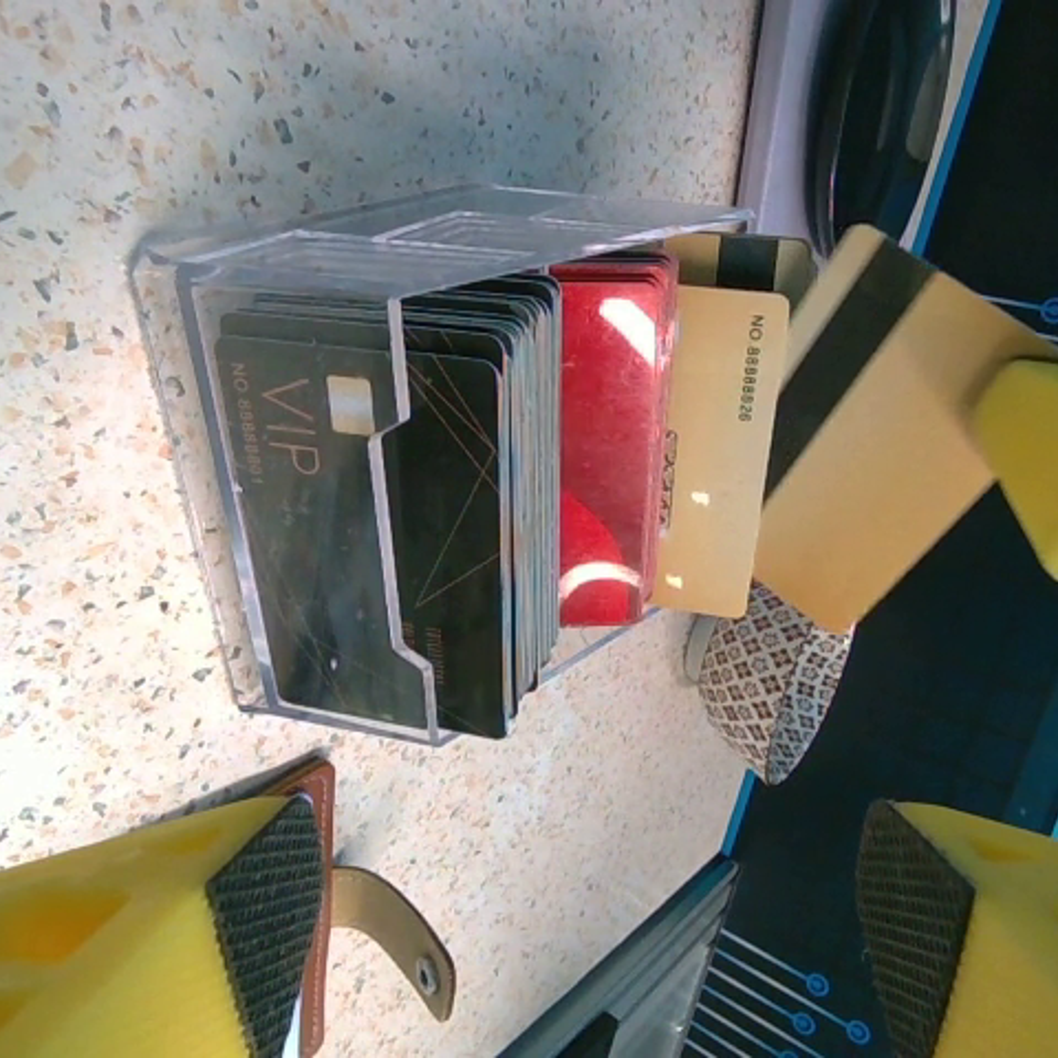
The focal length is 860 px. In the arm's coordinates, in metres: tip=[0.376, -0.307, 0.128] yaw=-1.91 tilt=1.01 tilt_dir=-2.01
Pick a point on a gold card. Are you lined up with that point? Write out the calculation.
Gold card: pixel (873, 430)
Spot straight below the gripper: (26, 538)
Error right in the picture ~ 0.126 m
Error up in the picture ~ -0.003 m
Picture right, in the arm's axes = (cos(yaw), sin(yaw)) = (cos(-1.91), sin(-1.91)) = (-0.333, -0.943)
Picture up, in the arm's axes = (-sin(yaw), cos(yaw)) = (0.943, -0.333)
Move = error right * picture right + error up * picture up = 0.126 * (-0.333, -0.943) + (-0.003) * (0.943, -0.333) = (-0.045, -0.118) m
Goal = tip + move = (0.376, -0.307) + (-0.045, -0.118) = (0.331, -0.425) m
Distance to move = sqrt((-0.045)**2 + (-0.118)**2) = 0.126 m
Lined up (within 0.02 m)? 0.126 >= 0.02, so no
